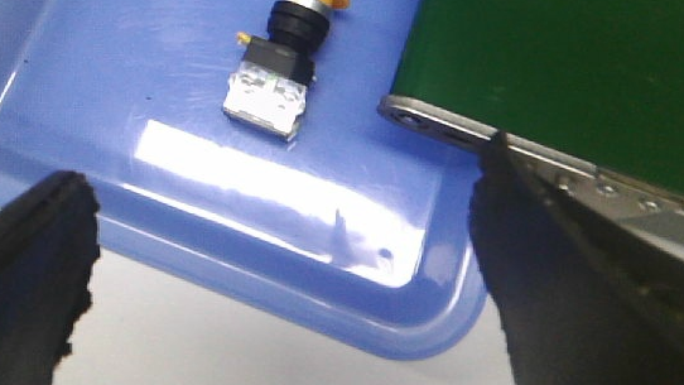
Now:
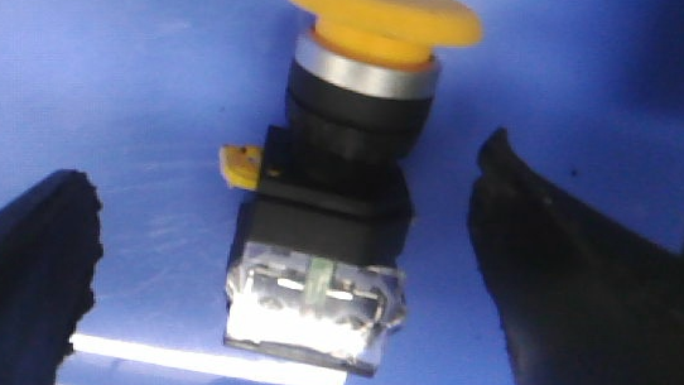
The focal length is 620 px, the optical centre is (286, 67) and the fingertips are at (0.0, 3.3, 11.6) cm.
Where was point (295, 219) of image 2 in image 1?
[264, 54]
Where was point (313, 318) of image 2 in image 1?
[265, 104]
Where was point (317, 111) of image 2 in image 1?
[282, 12]
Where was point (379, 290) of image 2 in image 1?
[295, 94]
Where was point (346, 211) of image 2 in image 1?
[287, 55]
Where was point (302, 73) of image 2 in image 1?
[278, 2]
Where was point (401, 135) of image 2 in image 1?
[315, 29]
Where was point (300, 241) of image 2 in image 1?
[265, 64]
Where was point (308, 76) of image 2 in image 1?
[280, 2]
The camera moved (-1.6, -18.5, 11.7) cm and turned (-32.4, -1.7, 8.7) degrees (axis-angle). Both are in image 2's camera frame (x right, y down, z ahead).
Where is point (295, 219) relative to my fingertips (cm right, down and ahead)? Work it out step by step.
Match in image 1: (264, 54)
Lens distortion: small
Without the rotation = (264, 54) rotated by (32.4, 1.7, -8.7) degrees = (247, -340)
Shift in y = -340 - 219 = -559 px
Pixels from centre = -340 - 67 = -407 px
Depth = (focal length * move down - pixels from centre * move ahead) / shift = (620 * (-18.5) - (-407) * 11.7) / (-559) = (-11470 - (-4761.9)) / (-559) = -6708.1 / (-559) = 12.0 cm
Right of the camera = (x - centre x) * depth / focal length = (295 - 286) * 12.0 / 620 = 0.2 cm
Down from the camera = (y - centre y) * depth / focal length = (219 - 67) * 12.0 / 620 = 2.9 cm
From the fingertips = (right, down, depth) - fingertips = (0.2, 2.9, 12.0) - (0.0, 3.3, 11.6) = (0.2, -0.4, 0.4) cm
Between the fingers? maybe
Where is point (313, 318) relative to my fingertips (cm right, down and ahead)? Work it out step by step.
Match in image 1: (265, 104)
Lens distortion: small
Without the rotation = (265, 104) rotated by (32.4, 1.7, -8.7) degrees = (259, -273)
Shift in y = -273 - 318 = -591 px
Pixels from centre = -273 - 67 = -340 px
Depth = (focal length * move down - pixels from centre * move ahead) / shift = (620 * (-18.5) - (-340) * 11.7) / (-591) = (-11470 - (-3978)) / (-591) = -7492 / (-591) = 12.7 cm
Right of the camera = (x - centre x) * depth / focal length = (313 - 286) * 12.7 / 620 = 0.6 cm
Down from the camera = (y - centre y) * depth / focal length = (318 - 67) * 12.7 / 620 = 5.1 cm
From the fingertips = (right, down, depth) - fingertips = (0.6, 5.1, 12.7) - (0.0, 3.3, 11.6) = (0.6, 1.8, 1.1) cm
Between the fingers? no
